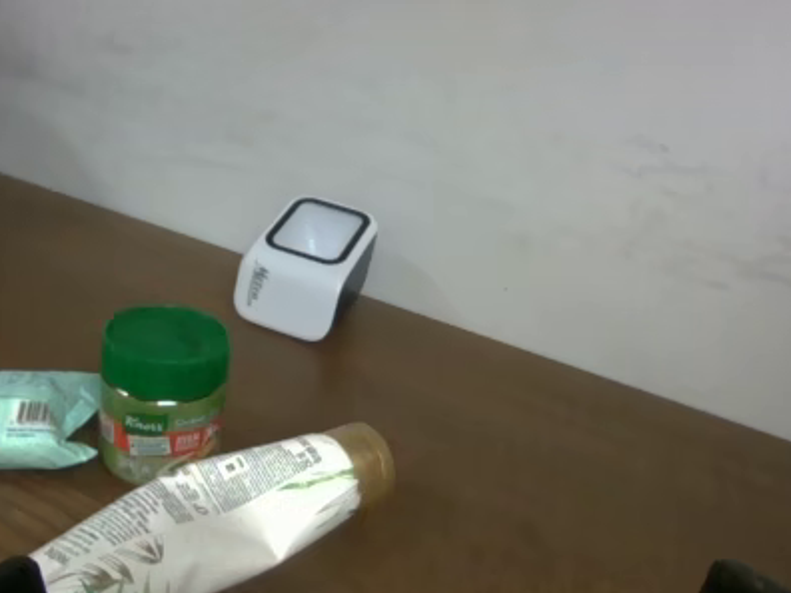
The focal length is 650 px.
Is the ribbed green lid most distant from the right or left edge of the photo?
Options: right | left
right

Scanning sideways across the image, starting from which edge, right or left, would the tube turn up sooner?
Options: left | right
left

After a quarter turn clockwise of the image, which of the tube or the ribbed green lid lies closer to the right edge?
Options: the tube | the ribbed green lid
the ribbed green lid

